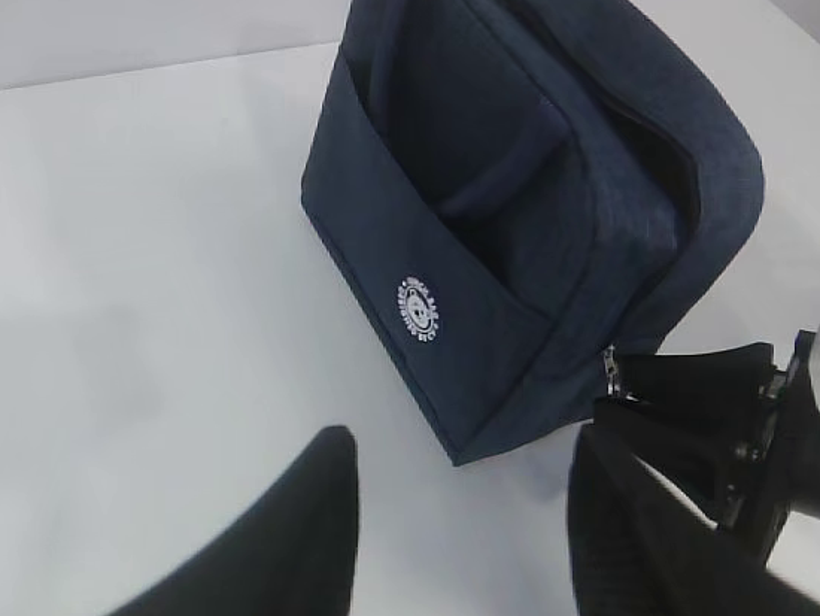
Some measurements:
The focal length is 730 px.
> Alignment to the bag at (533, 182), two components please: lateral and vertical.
right: 30 mm, up: 5 mm
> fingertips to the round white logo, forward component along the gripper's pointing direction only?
244 mm
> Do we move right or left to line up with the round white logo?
left
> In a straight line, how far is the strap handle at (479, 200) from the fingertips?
209 mm
